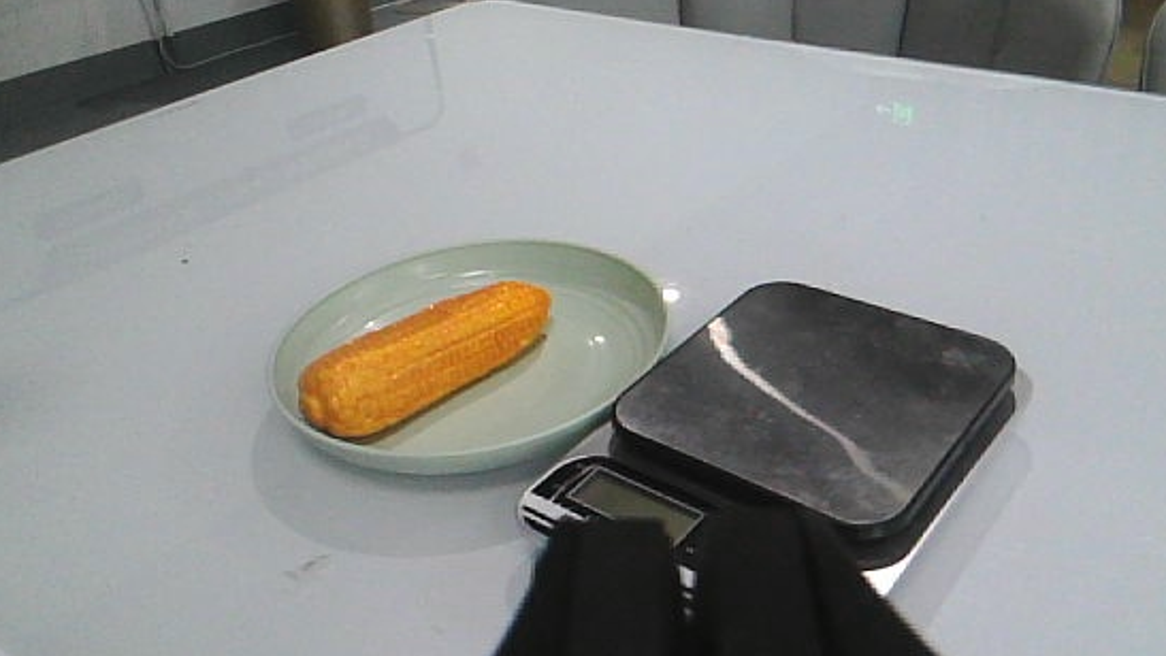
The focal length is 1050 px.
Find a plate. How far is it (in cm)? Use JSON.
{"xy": [525, 412], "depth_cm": 49.9}
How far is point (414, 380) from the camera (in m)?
0.489
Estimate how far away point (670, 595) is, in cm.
9.7
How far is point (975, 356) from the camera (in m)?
0.463
